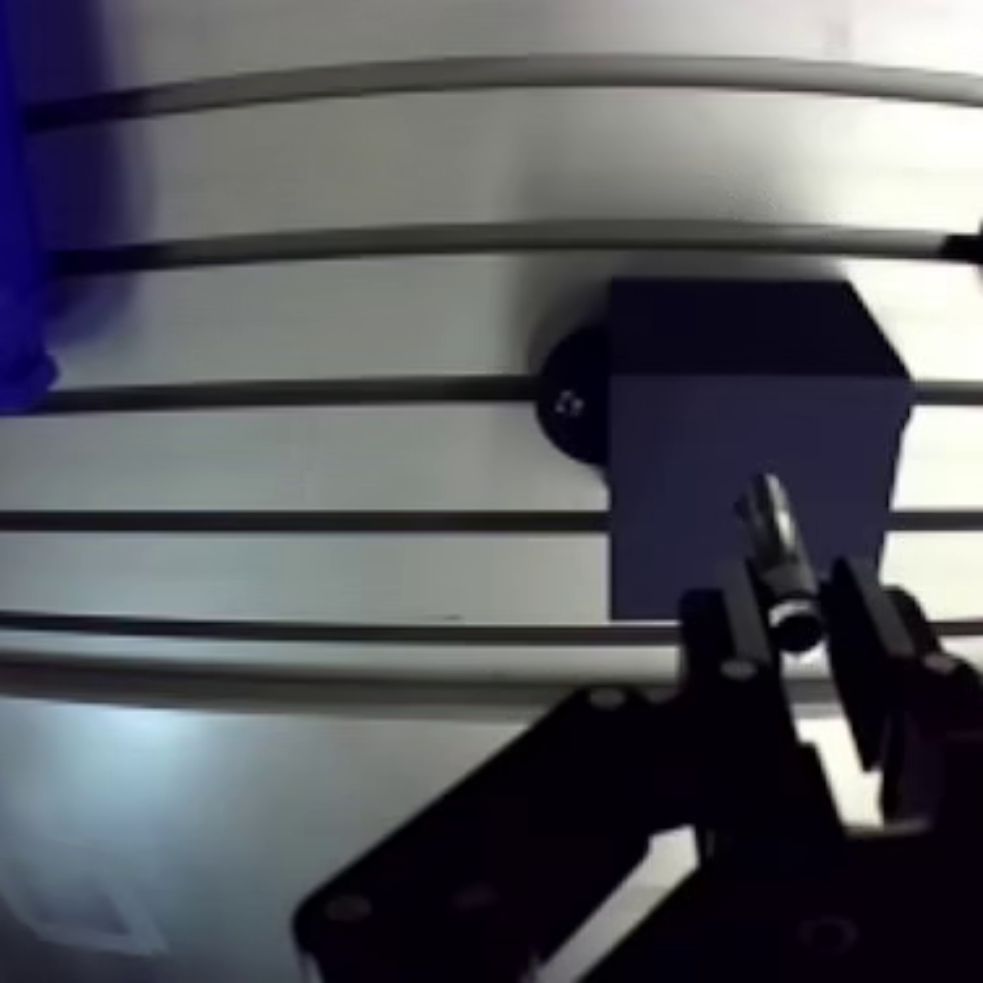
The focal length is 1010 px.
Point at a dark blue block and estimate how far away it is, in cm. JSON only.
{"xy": [759, 380], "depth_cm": 23.8}
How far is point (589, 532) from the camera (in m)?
0.347
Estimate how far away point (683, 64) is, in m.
0.269
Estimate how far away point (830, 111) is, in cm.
26.9
